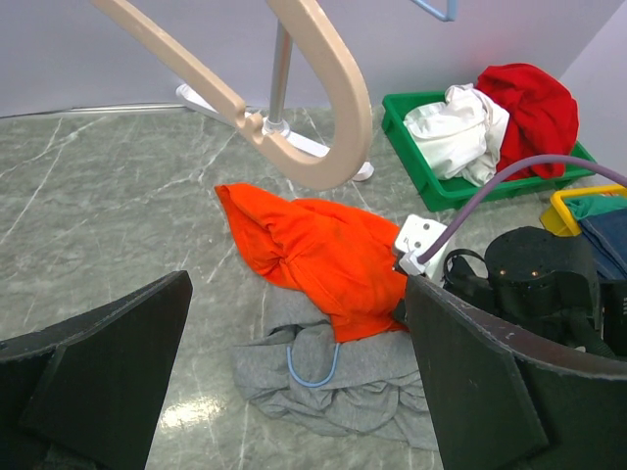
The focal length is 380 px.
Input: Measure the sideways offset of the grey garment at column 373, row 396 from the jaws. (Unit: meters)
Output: Right 0.073 m
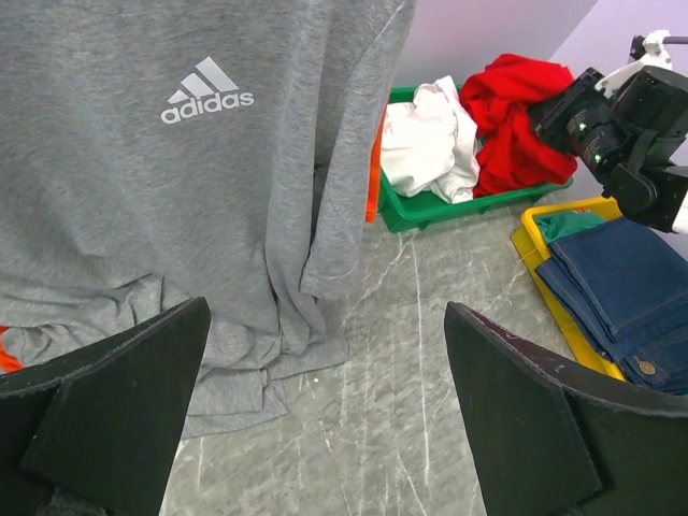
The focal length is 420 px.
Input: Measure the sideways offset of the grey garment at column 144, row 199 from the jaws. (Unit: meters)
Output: Left 0.129 m
